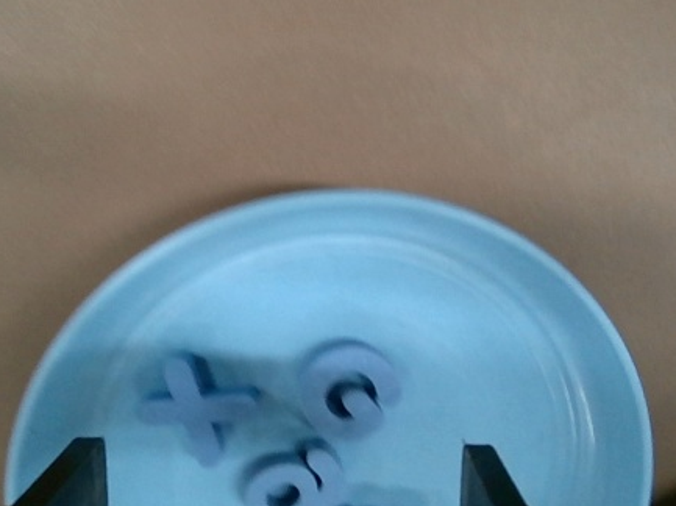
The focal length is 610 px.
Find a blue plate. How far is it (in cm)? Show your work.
Location: (537, 316)
Opposite edges: (24, 401), (645, 401)
Size in pixels = 645 − 24 = 621 px
Physical size ≈ 18.2 cm
Depth = focal length × physical size / size in pixels = 610 × 18.2 / 621 = 17.9 cm
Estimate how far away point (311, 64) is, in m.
0.182
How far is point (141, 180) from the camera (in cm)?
18.4
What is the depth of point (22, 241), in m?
0.185
